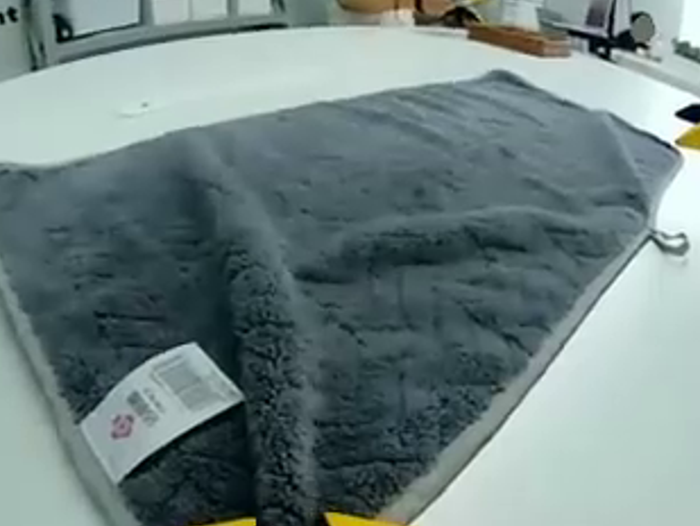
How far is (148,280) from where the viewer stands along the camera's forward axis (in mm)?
198

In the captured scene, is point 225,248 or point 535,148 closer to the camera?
point 225,248

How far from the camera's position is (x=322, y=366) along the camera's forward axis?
17.0 centimetres

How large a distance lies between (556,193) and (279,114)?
245mm

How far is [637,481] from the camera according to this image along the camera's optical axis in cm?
13.8

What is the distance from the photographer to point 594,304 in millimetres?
226

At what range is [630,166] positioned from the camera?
375mm

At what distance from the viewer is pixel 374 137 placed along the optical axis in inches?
14.65

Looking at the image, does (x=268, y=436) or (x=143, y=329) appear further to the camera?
(x=143, y=329)

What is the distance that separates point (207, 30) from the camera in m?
2.385

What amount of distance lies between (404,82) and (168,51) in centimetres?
54.9

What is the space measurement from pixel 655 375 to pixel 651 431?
37 mm

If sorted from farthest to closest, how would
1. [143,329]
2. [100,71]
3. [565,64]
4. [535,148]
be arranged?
[565,64] > [100,71] > [535,148] > [143,329]

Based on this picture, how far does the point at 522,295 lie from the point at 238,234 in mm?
136

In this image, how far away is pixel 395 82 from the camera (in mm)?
615

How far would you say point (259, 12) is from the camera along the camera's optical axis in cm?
247.8

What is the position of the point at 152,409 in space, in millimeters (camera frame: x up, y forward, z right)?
(-48, 143, -64)

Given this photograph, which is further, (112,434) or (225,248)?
(225,248)

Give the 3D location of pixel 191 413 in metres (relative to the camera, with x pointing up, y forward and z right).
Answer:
(-0.048, 0.143, -0.051)

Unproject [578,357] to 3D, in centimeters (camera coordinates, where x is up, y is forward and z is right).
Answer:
(-3.9, 19.2, 10.2)

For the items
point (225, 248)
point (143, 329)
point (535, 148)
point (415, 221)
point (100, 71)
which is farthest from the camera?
point (100, 71)

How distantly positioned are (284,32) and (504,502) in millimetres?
1229

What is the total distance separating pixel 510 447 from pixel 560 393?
0.038 m
